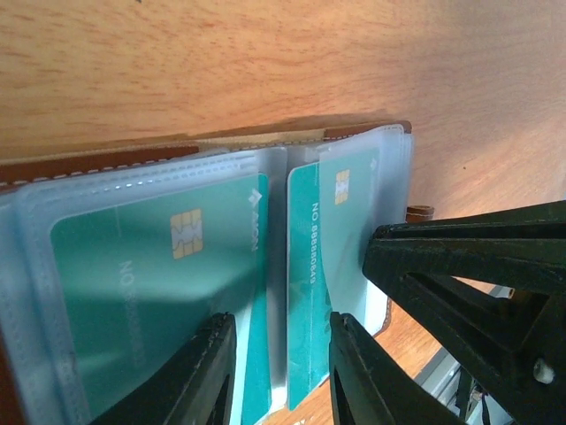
**Question:** Would you say point <113, 72> sits under 4.5 cm away from the camera? True or false?
**Answer:** False

**Question:** I'd like the distance from the camera to point <230, 396>. Use a full sentence.
**Answer:** Point <230, 396> is at a depth of 9.5 cm.

**Question:** Is point <480, 379> nearer than 19 cm to the camera or not? True or false?
**Answer:** True

**Question:** closest to cam between point <372, 405> and point <214, 189>? Use a full sentence.
**Answer:** Depth-wise, of point <372, 405> and point <214, 189>, the nearer is point <372, 405>.

**Question:** I want to know how far point <42, 129> is from the camera. Use a full sentence.
**Answer:** From the viewpoint of this photo, point <42, 129> is 6.4 cm away.

**Question:** need distance point <230, 396> to point <113, 72>
Use a full sentence.
**Answer:** The segment joining point <230, 396> and point <113, 72> has a length of 8.6 cm.

**Question:** How far from the camera would you say point <312, 305> is? Use a full sentence.
**Answer:** The distance from the camera to point <312, 305> is 11.2 cm.

